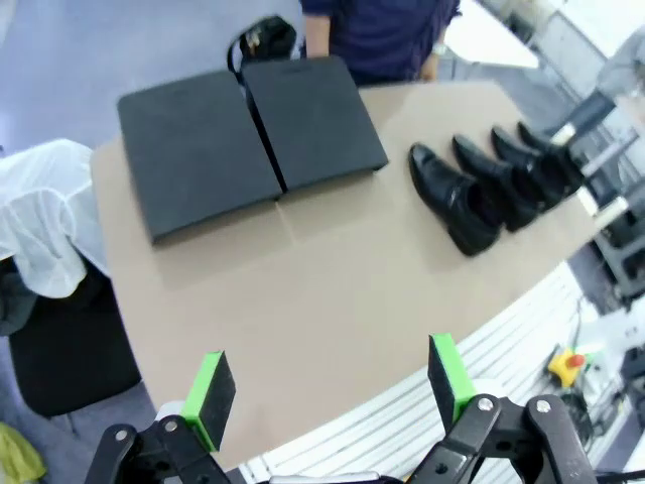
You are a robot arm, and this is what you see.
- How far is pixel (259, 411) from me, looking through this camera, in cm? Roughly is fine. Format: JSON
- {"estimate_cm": 48}
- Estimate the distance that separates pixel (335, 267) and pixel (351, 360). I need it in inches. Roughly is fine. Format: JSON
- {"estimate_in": 6}
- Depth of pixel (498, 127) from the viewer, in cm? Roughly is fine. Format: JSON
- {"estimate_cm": 90}
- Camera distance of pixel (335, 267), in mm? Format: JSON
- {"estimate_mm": 613}
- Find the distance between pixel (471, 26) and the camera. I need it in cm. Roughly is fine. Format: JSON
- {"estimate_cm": 122}
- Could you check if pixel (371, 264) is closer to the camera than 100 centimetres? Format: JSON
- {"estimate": true}
